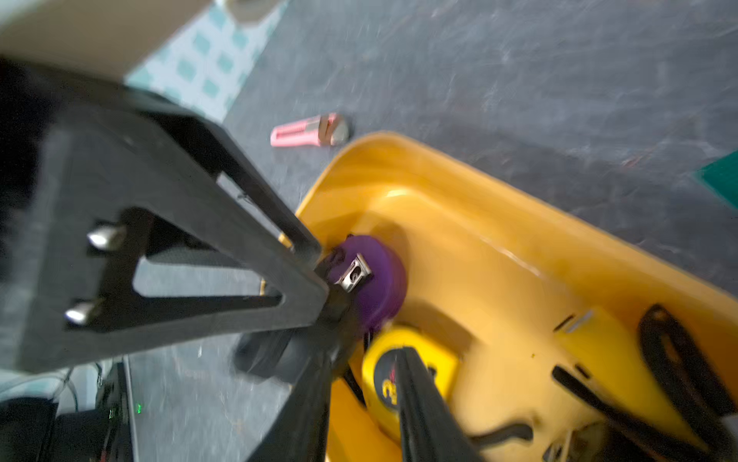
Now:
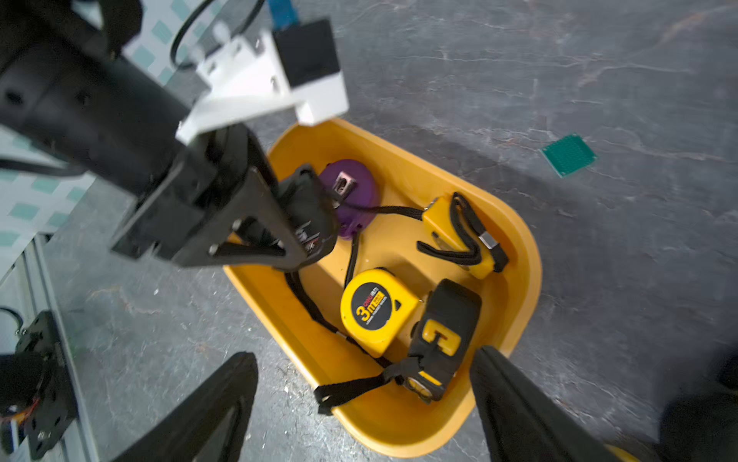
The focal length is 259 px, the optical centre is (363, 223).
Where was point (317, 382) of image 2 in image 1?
out of view
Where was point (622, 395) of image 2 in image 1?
out of view
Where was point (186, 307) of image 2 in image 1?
[224, 374]
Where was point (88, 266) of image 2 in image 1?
hidden
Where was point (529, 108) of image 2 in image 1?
[657, 109]
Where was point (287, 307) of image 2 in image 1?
hidden
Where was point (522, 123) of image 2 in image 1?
[647, 133]
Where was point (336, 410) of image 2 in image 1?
out of view
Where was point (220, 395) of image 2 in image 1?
on the gripper
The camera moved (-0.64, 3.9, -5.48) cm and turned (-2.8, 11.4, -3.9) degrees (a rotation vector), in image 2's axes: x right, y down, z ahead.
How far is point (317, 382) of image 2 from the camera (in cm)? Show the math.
Same point in image 1: out of view, so can't triangulate
Depth by eye ≈ 17.3 cm
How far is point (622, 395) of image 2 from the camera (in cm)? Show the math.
Same point in image 1: out of view, so can't triangulate
Depth by eye ≈ 16.6 cm
